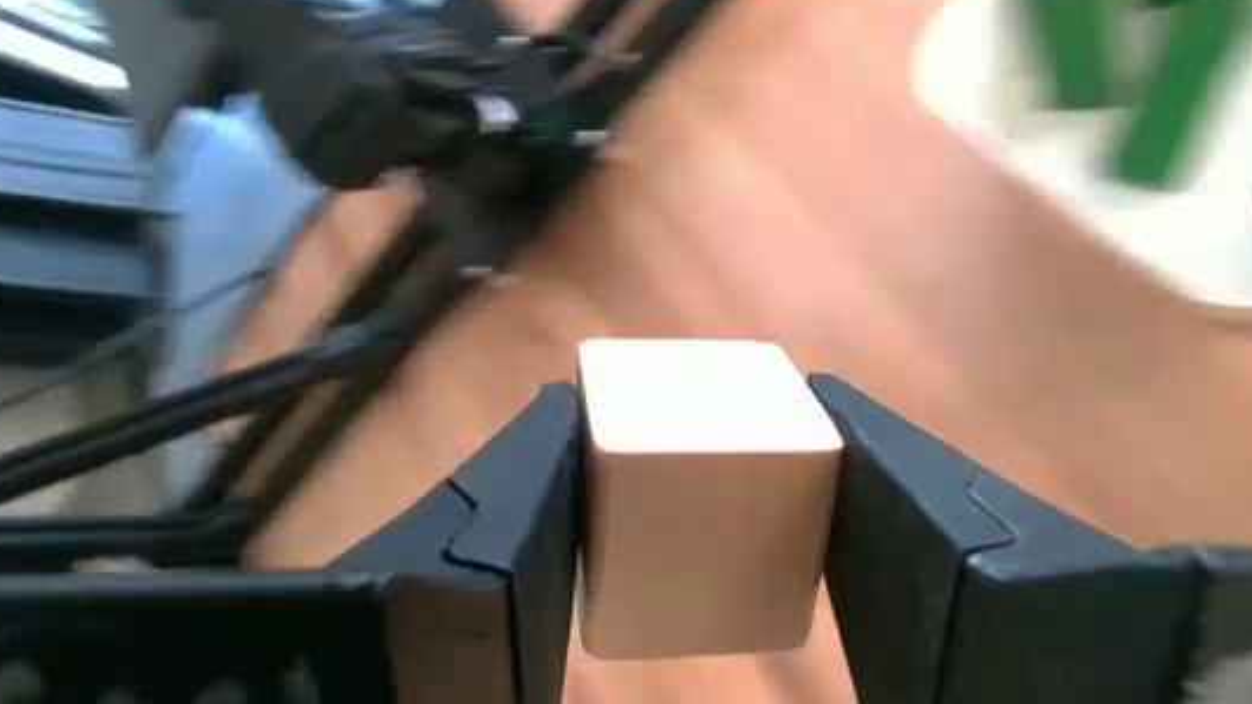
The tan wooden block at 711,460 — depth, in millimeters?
82
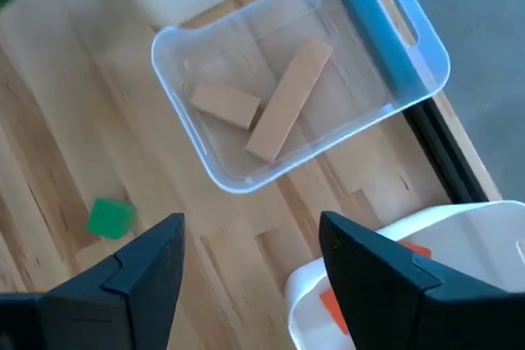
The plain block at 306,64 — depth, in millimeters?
303
